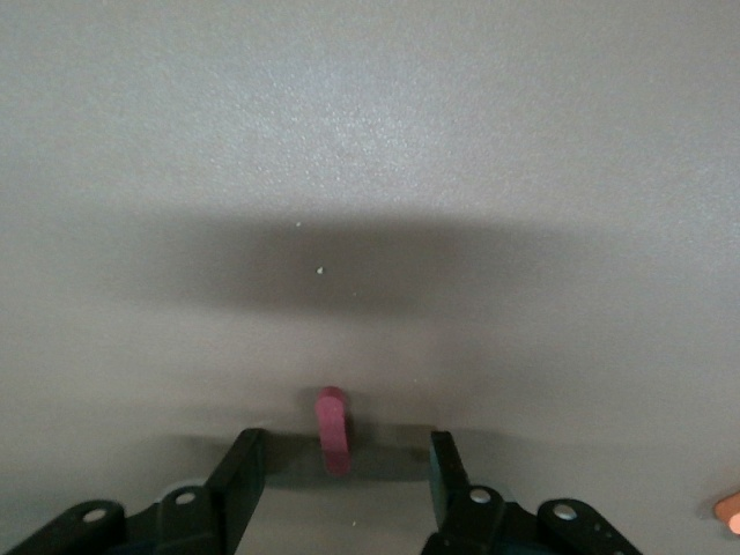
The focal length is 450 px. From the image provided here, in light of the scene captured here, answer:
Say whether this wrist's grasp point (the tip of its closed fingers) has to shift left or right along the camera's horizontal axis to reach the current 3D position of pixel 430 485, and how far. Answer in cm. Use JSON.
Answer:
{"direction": "right", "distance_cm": 3.0}

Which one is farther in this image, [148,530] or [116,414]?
[116,414]

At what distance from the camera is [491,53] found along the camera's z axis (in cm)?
13.1

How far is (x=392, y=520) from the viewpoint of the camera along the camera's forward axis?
0.159 meters

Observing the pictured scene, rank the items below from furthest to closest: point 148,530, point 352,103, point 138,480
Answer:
point 138,480 > point 352,103 > point 148,530

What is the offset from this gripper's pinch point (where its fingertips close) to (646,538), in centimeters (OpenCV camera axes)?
(11.2, 3.3, 0.1)

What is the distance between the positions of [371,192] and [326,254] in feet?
0.078

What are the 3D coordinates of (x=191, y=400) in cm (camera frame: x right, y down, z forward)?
(-6.1, 3.9, 14.8)

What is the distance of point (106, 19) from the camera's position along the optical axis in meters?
0.126

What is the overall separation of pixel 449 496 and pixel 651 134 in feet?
0.404

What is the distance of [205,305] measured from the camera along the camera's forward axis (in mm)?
142

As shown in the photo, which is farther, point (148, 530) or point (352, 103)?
point (352, 103)

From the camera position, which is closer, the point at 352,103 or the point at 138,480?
the point at 352,103

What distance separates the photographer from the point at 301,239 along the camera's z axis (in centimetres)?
14.0

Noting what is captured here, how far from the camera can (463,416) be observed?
0.501 ft

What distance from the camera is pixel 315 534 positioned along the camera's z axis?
159 mm

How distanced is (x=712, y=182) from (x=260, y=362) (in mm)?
156

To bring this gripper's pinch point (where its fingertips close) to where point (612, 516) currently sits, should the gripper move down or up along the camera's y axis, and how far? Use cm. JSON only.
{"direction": "down", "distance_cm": 2.3}

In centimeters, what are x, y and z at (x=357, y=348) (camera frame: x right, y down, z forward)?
(-0.5, 2.2, 14.7)

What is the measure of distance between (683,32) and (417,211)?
0.309 ft

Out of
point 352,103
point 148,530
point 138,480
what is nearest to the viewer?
point 148,530

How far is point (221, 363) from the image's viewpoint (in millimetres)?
146

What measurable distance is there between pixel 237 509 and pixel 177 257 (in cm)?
7.8

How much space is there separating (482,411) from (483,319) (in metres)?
0.032

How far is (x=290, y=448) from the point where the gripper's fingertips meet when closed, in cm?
2.2

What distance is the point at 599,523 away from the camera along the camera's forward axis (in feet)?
0.330

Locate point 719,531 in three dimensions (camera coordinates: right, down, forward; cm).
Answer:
(12.8, 9.2, 16.5)
